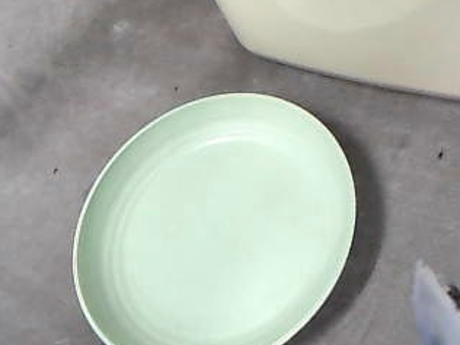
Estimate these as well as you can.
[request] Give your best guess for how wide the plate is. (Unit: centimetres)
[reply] around 20 cm
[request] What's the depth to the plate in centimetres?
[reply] around 44 cm
